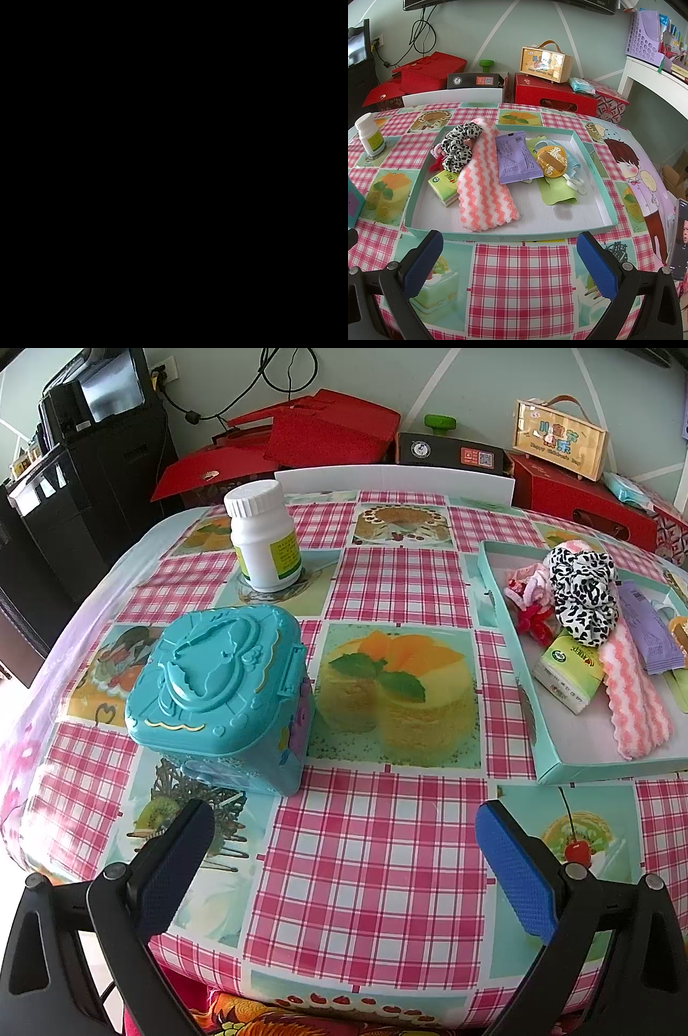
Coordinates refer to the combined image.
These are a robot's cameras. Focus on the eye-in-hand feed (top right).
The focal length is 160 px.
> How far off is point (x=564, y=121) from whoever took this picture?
42.7 centimeters
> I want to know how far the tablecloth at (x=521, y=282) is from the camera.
15.4 centimeters
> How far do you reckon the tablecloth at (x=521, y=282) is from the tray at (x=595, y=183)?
20.0 centimeters
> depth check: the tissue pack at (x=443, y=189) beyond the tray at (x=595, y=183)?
no
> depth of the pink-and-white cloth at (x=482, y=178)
21.1 centimeters
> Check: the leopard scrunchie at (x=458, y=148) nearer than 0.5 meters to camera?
yes
